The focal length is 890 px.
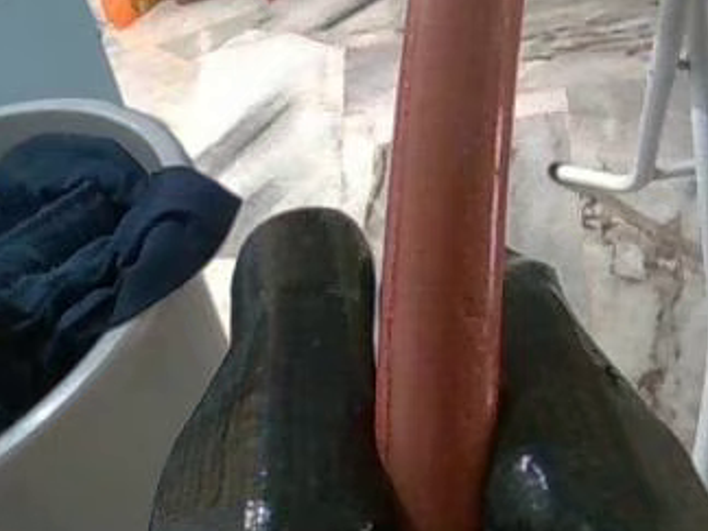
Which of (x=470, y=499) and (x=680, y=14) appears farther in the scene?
(x=680, y=14)

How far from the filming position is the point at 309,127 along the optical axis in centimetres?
156.0

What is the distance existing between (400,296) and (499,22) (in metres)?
0.022

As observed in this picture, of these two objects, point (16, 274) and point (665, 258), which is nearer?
point (16, 274)

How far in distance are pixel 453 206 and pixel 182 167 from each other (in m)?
0.391

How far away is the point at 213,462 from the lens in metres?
0.064

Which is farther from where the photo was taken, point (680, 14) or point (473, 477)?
point (680, 14)

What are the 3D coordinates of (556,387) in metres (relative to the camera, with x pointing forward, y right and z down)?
(0.066, 0.015, 0.009)

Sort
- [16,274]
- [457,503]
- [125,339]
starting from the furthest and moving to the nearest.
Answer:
[16,274]
[125,339]
[457,503]

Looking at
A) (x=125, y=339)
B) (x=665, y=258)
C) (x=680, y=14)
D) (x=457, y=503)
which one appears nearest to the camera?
(x=457, y=503)

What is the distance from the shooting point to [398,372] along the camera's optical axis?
2.52 inches

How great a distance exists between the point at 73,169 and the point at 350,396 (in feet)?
1.610

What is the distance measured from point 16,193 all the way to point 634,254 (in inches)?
33.33

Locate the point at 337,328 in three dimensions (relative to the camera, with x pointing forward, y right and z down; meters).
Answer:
(0.074, -0.001, 0.005)

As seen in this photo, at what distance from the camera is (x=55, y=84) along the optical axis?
64.1cm

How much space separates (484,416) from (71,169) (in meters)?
0.499

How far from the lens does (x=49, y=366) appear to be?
386 millimetres

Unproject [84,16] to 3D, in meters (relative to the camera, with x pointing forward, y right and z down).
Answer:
(0.637, -0.198, -0.183)

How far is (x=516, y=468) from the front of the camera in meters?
0.061

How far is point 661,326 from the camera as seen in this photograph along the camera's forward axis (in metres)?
1.073

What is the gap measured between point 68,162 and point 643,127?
2.079ft

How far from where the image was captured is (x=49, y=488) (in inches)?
13.70

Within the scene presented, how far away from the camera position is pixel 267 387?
6.8 centimetres
